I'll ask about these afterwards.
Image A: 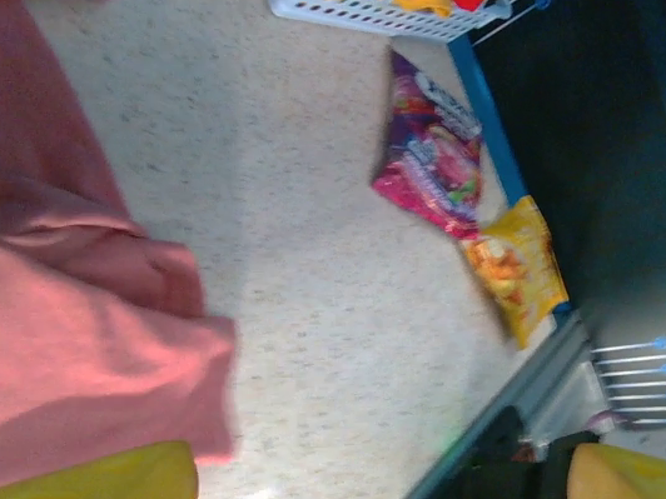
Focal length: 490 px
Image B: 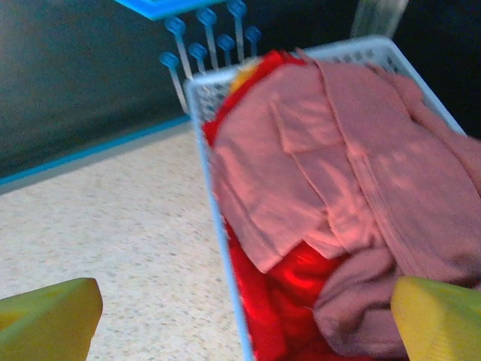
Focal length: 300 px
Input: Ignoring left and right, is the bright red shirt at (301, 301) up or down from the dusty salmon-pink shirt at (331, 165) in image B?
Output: down
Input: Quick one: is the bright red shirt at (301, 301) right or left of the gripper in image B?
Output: right
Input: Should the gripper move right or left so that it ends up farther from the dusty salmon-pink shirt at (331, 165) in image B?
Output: left
